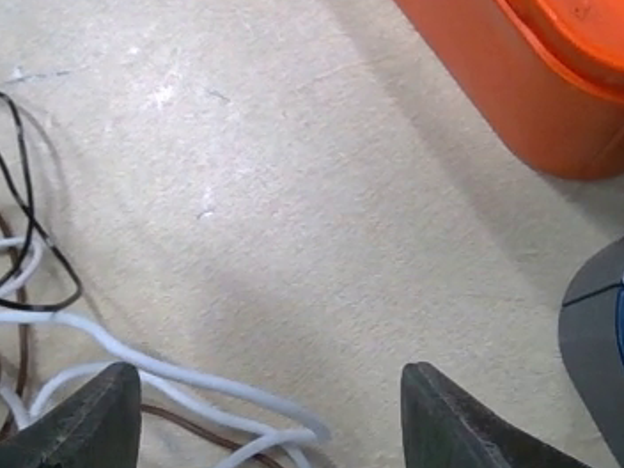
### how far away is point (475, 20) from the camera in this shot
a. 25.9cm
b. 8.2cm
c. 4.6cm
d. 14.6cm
d

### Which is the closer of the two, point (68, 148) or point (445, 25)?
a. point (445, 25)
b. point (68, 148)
a

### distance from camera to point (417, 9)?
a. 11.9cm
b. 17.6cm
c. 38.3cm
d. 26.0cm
b

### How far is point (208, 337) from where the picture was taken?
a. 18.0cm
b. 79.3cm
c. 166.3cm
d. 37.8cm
a

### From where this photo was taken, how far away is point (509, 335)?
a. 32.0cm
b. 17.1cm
b

